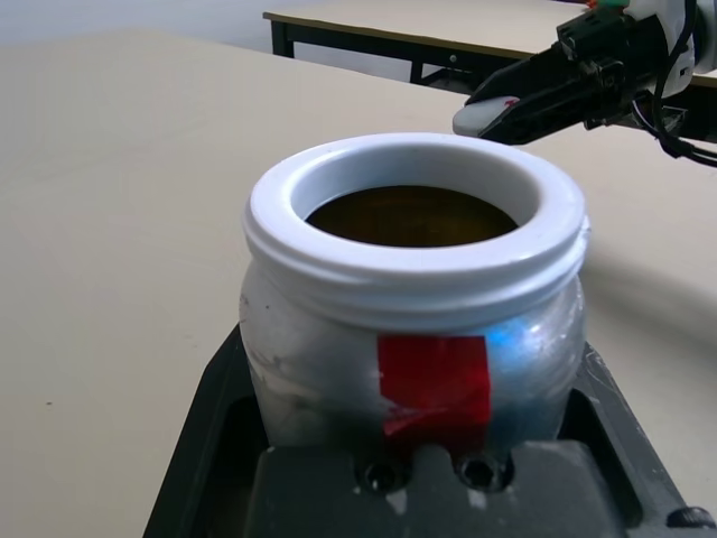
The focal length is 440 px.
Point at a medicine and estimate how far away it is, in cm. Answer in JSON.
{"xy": [411, 316], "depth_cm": 6.2}
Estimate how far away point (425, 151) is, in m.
0.093
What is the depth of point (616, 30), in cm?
27.4
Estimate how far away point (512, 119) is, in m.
0.309
